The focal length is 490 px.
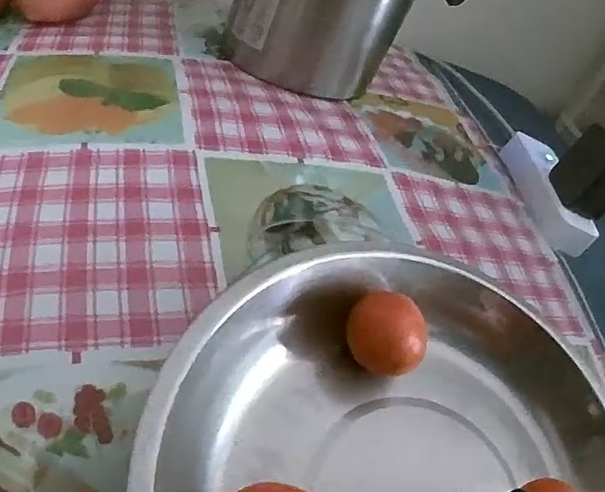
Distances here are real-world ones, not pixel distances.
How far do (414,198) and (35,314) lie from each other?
23.0 centimetres

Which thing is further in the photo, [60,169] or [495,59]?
[495,59]

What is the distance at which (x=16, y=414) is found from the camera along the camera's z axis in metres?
0.142

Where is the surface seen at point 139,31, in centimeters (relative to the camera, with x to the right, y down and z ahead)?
(-12.6, -18.5, 35.9)

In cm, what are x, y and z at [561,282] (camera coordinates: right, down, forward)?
(18.6, 1.5, 31.8)

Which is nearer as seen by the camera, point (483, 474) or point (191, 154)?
point (483, 474)

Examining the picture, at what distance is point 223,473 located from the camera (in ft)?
0.495

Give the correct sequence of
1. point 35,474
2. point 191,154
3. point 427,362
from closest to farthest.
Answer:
point 35,474, point 427,362, point 191,154

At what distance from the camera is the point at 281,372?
186 millimetres

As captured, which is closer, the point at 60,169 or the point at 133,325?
the point at 133,325

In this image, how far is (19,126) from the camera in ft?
0.784

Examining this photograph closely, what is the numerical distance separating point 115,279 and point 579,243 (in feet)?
1.095

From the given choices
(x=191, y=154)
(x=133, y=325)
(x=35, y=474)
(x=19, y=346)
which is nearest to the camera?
(x=35, y=474)

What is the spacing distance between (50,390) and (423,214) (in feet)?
0.762

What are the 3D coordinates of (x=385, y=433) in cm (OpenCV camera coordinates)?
(3.5, 7.6, 18.8)

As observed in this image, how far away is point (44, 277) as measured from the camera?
18.3 cm

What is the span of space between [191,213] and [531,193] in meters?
0.275

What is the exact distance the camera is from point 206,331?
154 millimetres

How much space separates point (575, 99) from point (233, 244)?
1.967ft

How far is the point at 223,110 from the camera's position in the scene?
0.299 metres

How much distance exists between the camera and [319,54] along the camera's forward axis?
33.6cm

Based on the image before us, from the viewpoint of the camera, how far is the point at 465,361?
0.224 m

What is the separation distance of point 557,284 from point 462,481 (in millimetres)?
188
